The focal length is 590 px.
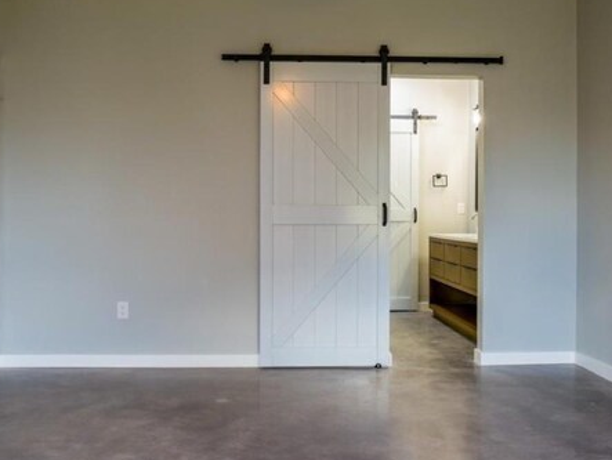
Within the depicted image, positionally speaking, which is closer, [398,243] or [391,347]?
[391,347]

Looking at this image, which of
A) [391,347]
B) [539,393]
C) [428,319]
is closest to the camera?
[539,393]

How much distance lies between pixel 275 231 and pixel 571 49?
2492mm

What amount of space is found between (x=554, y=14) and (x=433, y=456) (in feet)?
10.6

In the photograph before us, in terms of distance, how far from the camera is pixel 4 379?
383 centimetres

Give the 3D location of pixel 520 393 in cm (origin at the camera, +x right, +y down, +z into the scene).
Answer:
(130, 99, 356)

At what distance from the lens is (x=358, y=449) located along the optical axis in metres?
2.69

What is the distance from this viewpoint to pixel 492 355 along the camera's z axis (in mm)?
4199

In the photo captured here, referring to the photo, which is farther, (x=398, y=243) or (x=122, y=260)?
(x=398, y=243)

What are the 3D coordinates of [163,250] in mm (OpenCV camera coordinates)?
(-991, 144, 4109)

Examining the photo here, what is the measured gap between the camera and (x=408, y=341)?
501 centimetres

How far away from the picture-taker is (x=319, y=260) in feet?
13.5

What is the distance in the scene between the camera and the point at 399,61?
13.5 ft

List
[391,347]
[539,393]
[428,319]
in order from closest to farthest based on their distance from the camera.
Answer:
[539,393], [391,347], [428,319]

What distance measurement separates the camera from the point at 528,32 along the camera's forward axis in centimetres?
419

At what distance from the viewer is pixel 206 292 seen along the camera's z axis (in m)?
4.13

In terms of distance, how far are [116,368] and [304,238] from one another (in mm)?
1579

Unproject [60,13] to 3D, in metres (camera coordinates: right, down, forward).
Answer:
(-1.69, -1.49, 4.05)

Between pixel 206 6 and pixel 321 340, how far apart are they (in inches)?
96.8

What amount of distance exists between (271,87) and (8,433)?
259 centimetres

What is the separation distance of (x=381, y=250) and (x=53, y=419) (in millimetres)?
2286

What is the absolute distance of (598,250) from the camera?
3.93m

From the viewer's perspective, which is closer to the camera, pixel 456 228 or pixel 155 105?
pixel 155 105
